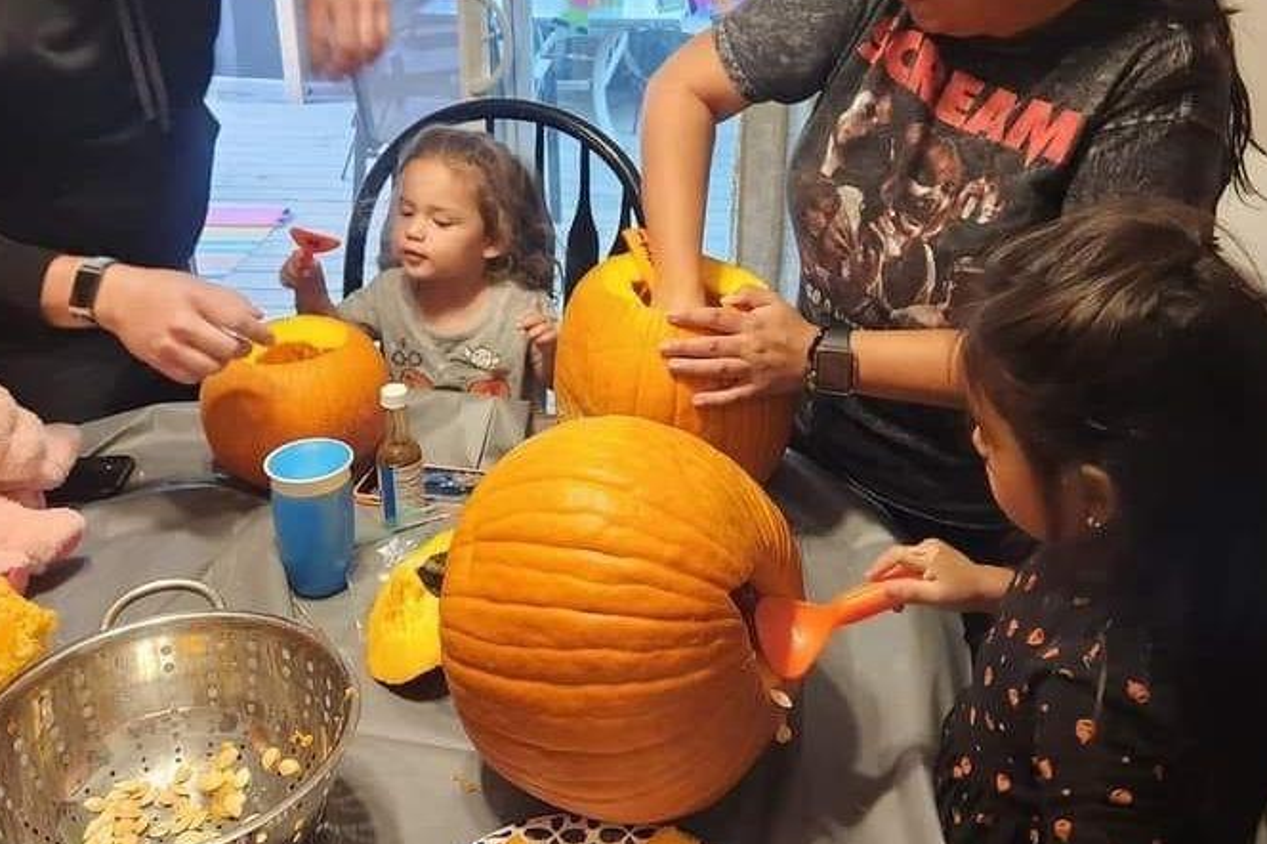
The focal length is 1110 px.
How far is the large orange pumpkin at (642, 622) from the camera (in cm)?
60.5
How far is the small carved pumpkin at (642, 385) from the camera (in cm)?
84.4
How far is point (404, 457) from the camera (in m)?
0.908
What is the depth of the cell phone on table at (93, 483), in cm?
93.7
